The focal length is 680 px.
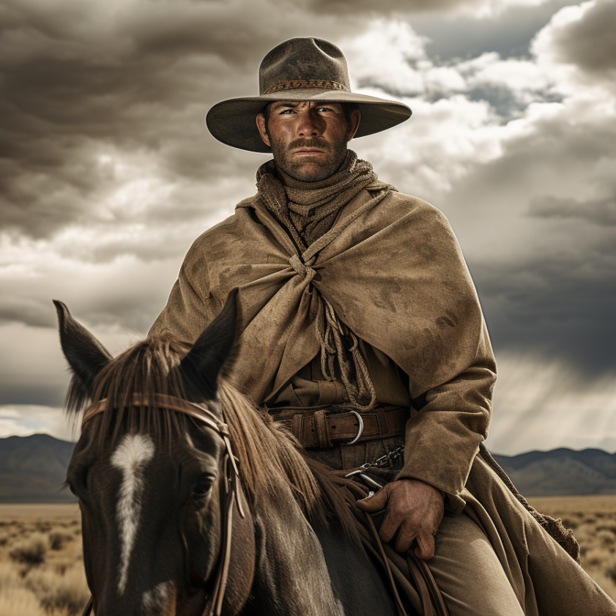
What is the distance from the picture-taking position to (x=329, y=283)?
149 inches

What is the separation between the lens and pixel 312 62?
13.9ft

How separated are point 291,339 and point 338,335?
0.26 m

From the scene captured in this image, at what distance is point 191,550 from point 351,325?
1.94m

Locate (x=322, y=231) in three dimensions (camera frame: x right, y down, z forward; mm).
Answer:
(89, -466, 4094)

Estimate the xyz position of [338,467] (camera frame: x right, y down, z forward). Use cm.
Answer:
(15, 82, 346)

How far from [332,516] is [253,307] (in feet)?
4.73

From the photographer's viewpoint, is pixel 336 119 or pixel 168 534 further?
pixel 336 119

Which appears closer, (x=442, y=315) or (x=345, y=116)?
(x=442, y=315)

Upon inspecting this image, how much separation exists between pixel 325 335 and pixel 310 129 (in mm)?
1326

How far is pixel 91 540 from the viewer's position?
1999 mm

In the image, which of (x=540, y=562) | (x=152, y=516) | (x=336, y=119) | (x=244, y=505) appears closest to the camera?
(x=152, y=516)

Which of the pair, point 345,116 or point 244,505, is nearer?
point 244,505

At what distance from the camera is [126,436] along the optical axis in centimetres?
196

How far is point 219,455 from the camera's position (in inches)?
82.1

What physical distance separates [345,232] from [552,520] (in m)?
2.00

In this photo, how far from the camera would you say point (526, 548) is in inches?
134

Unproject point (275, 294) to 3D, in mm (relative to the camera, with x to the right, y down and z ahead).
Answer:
(-181, -75, 3809)

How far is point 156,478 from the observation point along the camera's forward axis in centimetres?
190

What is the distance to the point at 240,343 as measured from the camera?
2275 millimetres

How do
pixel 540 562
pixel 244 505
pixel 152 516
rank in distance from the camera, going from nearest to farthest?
1. pixel 152 516
2. pixel 244 505
3. pixel 540 562

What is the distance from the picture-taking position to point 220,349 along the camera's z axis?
7.25 feet

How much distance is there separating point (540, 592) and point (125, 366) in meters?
2.52
